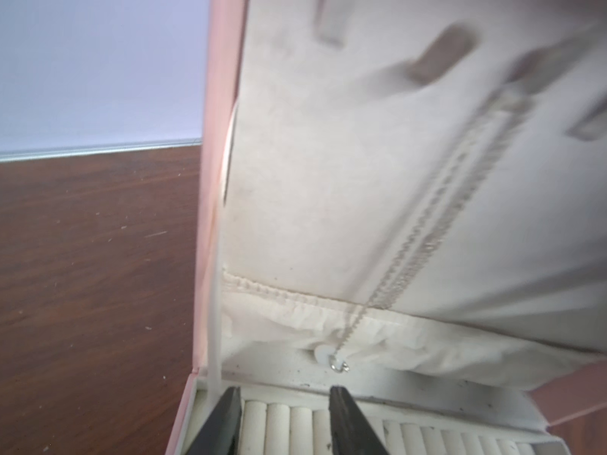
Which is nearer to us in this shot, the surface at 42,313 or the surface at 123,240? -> The surface at 42,313.
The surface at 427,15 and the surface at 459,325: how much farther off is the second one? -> 7.8 centimeters.
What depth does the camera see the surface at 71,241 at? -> 23.3 centimeters.
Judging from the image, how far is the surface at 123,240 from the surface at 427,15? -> 29.4 centimeters.
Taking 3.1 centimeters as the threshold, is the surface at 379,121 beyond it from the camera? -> Yep.
